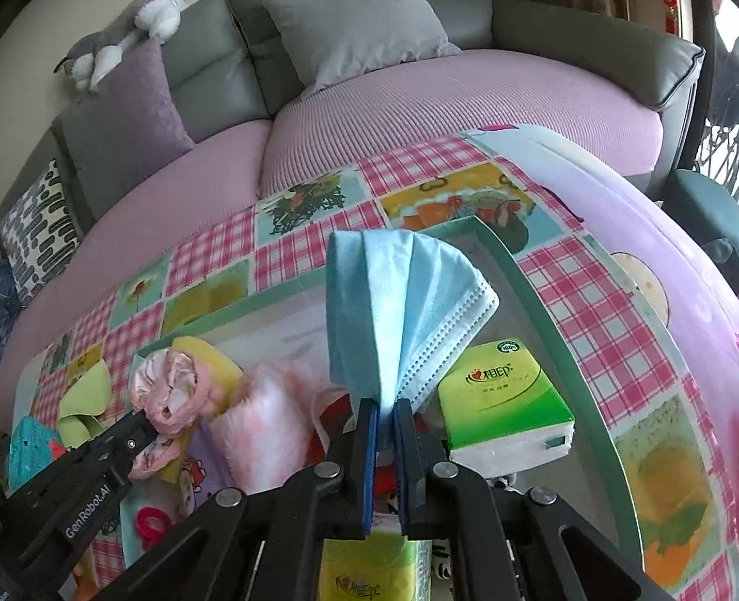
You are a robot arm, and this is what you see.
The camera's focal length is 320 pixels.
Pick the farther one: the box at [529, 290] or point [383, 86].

Point [383, 86].

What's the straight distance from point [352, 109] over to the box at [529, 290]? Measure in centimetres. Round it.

48 centimetres

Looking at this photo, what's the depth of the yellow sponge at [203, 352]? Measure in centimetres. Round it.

It's 19 centimetres away.

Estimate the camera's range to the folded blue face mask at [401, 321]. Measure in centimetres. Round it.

Roughly 12 centimetres.

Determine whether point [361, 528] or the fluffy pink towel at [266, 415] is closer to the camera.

Point [361, 528], I think.

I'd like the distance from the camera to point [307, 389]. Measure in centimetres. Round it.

Roughly 14 centimetres from the viewpoint.

